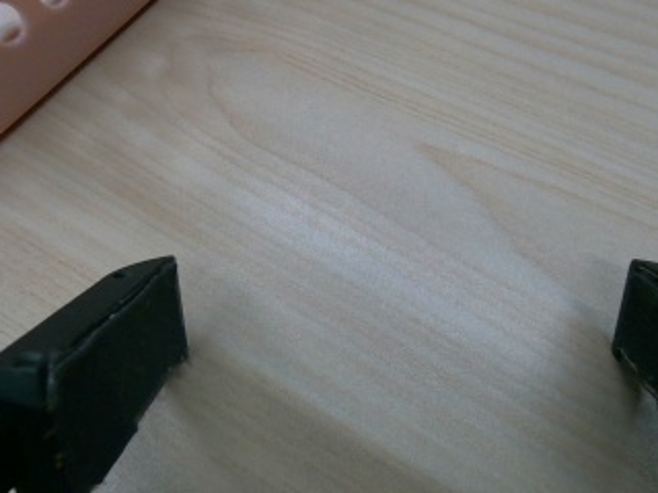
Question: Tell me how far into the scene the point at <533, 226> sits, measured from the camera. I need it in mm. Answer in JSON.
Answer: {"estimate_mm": 130}

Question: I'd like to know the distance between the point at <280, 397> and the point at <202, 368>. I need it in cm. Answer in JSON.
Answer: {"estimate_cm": 2.3}

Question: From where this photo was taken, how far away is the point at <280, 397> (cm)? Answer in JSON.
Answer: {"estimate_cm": 11.9}

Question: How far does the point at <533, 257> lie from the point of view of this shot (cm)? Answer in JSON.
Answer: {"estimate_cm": 12.6}

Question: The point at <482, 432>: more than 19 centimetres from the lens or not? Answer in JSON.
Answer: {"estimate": false}

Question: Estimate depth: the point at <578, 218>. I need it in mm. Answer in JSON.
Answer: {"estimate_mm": 129}

